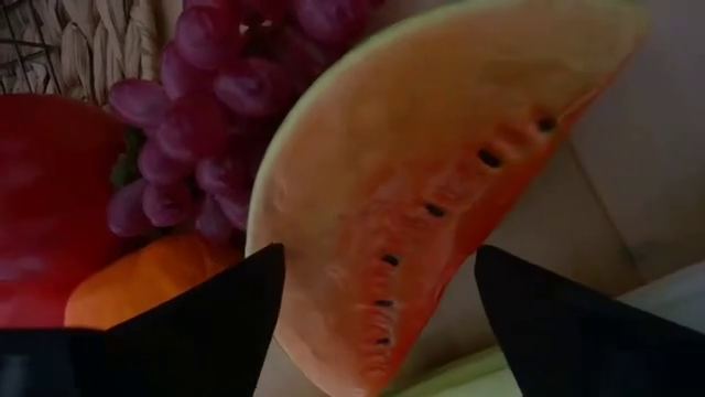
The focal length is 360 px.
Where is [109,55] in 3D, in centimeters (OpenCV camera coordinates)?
(-12.0, -7.1, 17.3)

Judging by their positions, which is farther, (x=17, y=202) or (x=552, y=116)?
(x=17, y=202)

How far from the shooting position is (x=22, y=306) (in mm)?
158

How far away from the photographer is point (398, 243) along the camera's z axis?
9.8 centimetres

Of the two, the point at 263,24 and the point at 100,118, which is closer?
the point at 263,24

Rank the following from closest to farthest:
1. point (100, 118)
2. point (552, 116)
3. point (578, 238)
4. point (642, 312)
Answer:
point (642, 312)
point (552, 116)
point (578, 238)
point (100, 118)

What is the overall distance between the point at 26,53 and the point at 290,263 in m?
0.213

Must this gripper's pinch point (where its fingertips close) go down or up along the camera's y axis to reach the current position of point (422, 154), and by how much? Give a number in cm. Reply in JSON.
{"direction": "up", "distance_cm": 3.1}

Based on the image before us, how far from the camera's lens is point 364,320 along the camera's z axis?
0.108 m

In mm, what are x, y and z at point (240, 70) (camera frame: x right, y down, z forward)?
(-33, -38, 104)

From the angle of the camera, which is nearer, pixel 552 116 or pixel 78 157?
pixel 552 116

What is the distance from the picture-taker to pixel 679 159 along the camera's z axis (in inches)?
3.98

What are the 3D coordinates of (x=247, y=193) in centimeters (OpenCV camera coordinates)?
(-3.8, -0.3, 12.7)

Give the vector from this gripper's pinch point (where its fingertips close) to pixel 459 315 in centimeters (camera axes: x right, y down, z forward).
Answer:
(3.1, 2.6, 3.0)

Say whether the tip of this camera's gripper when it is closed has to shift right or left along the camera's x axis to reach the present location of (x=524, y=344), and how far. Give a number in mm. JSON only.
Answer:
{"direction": "right", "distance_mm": 30}

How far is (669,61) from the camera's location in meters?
0.097

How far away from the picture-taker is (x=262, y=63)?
0.105m

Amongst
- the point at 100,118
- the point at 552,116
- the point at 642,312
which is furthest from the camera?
the point at 100,118

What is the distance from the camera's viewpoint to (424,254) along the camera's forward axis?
0.328 ft

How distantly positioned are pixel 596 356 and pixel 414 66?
0.067 m

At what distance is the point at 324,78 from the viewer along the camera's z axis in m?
0.082

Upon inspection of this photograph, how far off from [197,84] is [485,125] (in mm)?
86

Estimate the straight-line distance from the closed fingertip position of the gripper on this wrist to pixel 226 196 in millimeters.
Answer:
63

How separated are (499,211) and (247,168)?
0.082 m

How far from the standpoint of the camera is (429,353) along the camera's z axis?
0.490 ft

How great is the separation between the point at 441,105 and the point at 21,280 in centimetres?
17.5

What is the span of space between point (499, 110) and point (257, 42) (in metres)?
0.072
